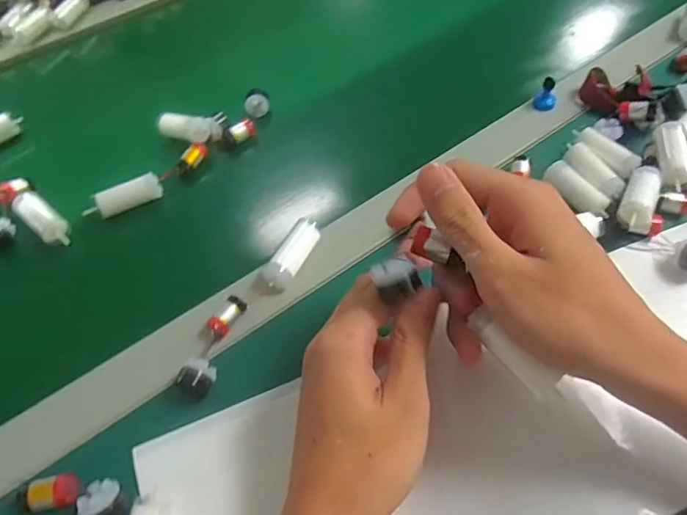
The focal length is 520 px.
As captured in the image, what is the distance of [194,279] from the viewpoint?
0.464 meters

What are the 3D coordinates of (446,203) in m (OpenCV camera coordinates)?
(0.047, -0.024, 0.234)

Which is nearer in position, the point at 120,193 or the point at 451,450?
the point at 451,450

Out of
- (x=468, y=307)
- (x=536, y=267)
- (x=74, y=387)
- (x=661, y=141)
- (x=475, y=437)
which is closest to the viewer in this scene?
(x=536, y=267)

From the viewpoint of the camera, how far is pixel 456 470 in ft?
0.900

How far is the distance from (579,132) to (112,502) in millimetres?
416

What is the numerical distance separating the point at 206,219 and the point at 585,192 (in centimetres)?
30.9

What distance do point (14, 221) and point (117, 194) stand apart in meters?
0.082

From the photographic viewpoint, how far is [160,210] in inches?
17.28

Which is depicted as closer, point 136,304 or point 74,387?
point 74,387

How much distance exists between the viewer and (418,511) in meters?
0.269

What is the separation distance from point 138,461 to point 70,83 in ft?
1.794

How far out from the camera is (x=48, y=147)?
0.673 meters

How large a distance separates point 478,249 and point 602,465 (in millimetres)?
127

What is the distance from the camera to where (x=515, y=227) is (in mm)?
236

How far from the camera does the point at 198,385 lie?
30.9 cm

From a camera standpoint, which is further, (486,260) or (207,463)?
(207,463)

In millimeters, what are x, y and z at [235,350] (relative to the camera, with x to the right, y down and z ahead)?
(-71, 61, 339)

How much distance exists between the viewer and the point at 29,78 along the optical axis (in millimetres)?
623

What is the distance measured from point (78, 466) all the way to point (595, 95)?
47.9 centimetres

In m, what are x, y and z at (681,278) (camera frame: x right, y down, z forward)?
(0.229, 0.014, 0.350)

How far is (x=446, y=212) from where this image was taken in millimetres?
234

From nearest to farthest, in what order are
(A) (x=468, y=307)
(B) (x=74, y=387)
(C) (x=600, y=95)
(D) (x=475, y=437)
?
(A) (x=468, y=307) < (D) (x=475, y=437) < (B) (x=74, y=387) < (C) (x=600, y=95)
